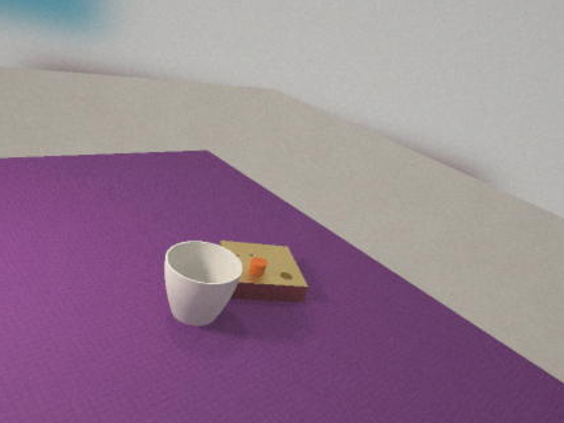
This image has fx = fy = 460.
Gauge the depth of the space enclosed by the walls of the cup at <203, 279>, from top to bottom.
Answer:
66 mm.
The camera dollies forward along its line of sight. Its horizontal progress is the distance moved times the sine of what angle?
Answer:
67°.
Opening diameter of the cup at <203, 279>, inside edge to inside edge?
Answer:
88 mm.
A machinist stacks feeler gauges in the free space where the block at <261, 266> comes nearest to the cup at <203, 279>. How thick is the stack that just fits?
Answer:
18 mm.
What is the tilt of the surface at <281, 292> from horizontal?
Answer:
90°.
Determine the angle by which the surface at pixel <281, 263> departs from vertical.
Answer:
90°.
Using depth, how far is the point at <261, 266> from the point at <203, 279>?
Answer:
81 mm.
